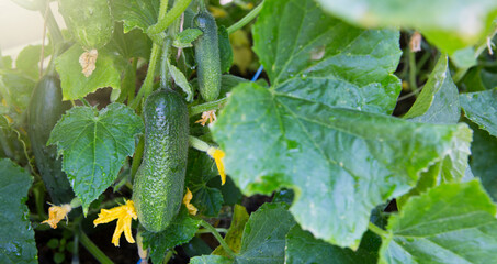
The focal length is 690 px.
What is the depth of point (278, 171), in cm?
46.3
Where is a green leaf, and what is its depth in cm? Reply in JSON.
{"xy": [327, 155], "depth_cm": 47.8}
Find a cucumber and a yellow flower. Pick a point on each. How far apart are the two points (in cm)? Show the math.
Cucumber: pixel (162, 161), depth: about 57.1 cm
Yellow flower: pixel (122, 220), depth: about 60.4 cm
Gap in the image plane: about 6.6 cm
Depth gap = 60.4 - 57.1 = 3.3 cm
Straight-line distance = sqrt(gap in the image plane^2 + depth gap^2) = sqrt(6.6^2 + 3.3^2) = 7.4 cm
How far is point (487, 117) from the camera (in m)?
0.687
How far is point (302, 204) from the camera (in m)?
0.463
